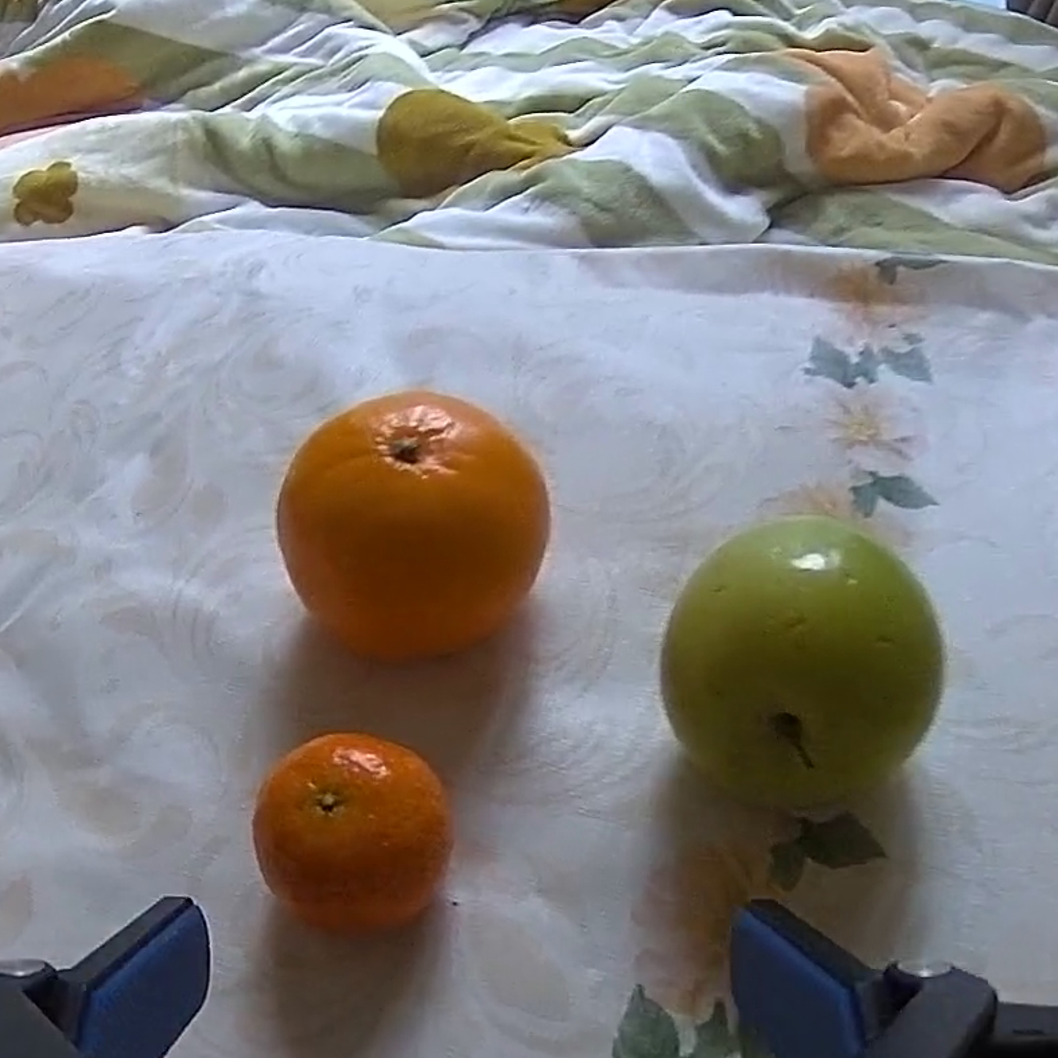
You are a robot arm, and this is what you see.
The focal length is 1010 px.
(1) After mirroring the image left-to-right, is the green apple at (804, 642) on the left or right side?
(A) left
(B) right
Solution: A
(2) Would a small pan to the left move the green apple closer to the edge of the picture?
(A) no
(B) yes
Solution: B
